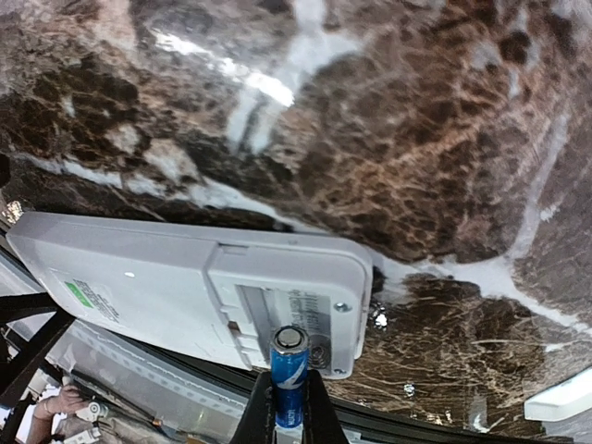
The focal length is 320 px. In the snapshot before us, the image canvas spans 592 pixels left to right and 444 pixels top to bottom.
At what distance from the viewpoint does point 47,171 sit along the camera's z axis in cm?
8.5

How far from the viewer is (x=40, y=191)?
94 millimetres

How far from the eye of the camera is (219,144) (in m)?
0.063

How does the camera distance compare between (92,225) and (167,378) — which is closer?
(92,225)

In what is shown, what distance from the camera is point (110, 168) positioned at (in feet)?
0.250

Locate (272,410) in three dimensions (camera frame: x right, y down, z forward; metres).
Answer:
(-0.004, 0.050, 0.075)

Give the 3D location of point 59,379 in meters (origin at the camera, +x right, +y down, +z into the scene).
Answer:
(-0.621, 0.428, 0.636)

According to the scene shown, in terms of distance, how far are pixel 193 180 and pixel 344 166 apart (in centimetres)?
3.5

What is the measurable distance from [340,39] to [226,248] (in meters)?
0.050

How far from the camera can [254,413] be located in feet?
0.223

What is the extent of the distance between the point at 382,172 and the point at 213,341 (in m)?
0.069

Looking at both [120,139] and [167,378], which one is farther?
[167,378]

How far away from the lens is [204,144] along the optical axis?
6.4 centimetres

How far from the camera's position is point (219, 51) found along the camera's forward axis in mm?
50

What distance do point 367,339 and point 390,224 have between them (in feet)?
0.169

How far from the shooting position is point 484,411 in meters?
0.130

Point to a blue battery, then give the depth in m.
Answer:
[288,368], 0.074 m

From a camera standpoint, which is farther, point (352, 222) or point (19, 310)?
point (19, 310)
